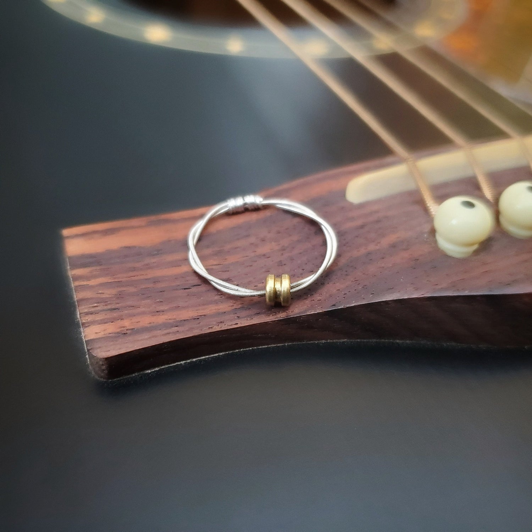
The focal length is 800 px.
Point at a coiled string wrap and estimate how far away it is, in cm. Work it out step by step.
Location: (253, 206)
Edge pixels: (187, 242), (336, 237)
Apparent size = √((336 - 187)² + (242 - 237)²) = 149 px
Real size ≈ 2.2 cm
Distance from the camera = focal length · real size / apparent size = 800 · 2.2 / 149 = 11.8 cm
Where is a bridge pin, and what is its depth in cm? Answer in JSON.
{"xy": [462, 225], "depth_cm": 11.0}
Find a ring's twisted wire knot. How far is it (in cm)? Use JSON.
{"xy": [244, 204], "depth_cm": 12.3}
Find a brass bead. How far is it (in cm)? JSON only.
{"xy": [277, 290], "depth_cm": 10.8}
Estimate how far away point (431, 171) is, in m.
0.126
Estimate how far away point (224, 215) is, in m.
0.124
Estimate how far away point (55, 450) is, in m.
0.102
